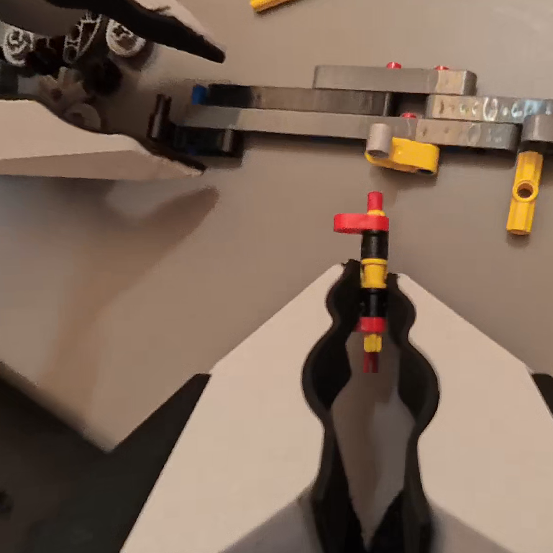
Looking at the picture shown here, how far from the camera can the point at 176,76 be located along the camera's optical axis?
0.21 meters

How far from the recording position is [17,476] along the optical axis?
196mm

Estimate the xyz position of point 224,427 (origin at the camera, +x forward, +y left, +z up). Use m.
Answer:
(0.085, 0.008, -0.026)

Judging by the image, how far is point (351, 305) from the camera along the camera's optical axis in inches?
5.10

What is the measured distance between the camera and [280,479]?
0.07 metres

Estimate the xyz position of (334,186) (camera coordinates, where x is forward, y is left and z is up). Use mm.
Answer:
(177, -22, 30)

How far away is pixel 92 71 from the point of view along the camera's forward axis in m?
0.22

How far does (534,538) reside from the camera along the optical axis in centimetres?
5.7

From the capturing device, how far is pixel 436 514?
63 millimetres

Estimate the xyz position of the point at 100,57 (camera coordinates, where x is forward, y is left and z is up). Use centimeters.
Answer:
(22.3, 6.4, 8.3)

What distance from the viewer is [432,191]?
0.529ft

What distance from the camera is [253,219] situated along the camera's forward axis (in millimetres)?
189
